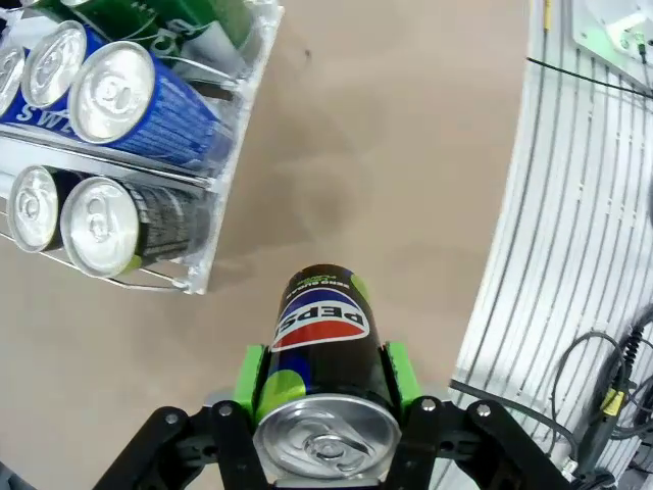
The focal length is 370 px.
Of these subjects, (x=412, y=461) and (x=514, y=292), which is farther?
(x=514, y=292)

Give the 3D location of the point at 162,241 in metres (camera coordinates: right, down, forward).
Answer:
(-0.094, -0.003, 0.194)

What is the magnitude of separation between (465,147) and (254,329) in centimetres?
23.0

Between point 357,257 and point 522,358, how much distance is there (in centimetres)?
30.6

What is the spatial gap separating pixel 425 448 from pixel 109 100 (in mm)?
186

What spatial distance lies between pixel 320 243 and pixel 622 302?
1.549ft

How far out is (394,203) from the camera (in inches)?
11.21

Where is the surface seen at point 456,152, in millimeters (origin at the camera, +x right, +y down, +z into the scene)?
(104, -77, 279)

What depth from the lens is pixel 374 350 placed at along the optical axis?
0.131m

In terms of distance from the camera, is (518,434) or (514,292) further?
(514,292)

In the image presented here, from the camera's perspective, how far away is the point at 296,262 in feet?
0.953

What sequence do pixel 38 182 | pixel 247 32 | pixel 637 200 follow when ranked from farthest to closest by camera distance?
pixel 637 200 → pixel 247 32 → pixel 38 182

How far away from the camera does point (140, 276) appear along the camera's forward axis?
29.6 cm

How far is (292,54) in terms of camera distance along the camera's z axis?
275 mm

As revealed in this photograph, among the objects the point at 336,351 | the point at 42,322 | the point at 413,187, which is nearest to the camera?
the point at 336,351

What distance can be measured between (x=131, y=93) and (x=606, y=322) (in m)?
0.599

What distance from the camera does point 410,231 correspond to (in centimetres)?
28.6

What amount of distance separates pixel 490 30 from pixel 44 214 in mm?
370

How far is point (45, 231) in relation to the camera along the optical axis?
167 mm

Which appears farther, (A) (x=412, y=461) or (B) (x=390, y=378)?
(B) (x=390, y=378)

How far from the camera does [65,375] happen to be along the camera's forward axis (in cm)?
30.8

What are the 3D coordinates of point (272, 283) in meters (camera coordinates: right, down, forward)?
(-0.045, 0.029, 0.293)

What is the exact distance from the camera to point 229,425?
96mm
